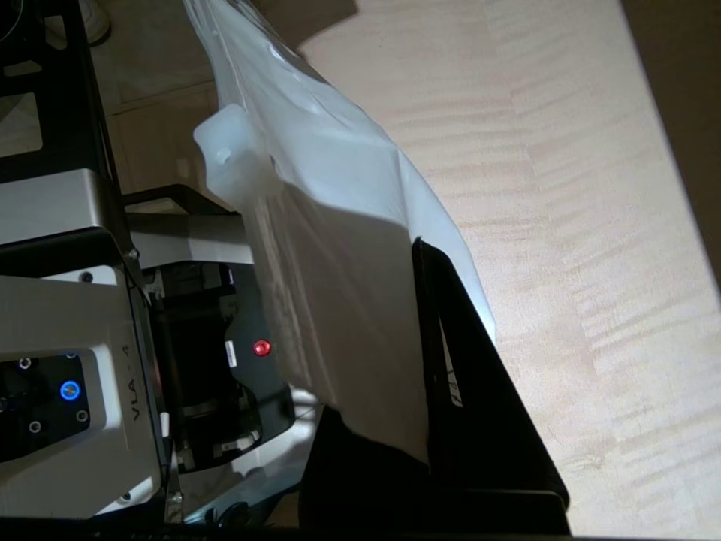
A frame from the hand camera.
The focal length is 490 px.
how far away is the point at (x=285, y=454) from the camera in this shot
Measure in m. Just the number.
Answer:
0.758
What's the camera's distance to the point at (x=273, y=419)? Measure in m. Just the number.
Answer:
0.766
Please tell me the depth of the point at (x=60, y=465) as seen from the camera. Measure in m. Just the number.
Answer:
0.276
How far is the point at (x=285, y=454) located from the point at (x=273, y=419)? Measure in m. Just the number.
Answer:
0.057
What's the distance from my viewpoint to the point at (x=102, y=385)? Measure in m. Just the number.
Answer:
0.364
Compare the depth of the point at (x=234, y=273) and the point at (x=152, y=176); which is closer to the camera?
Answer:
point at (x=234, y=273)
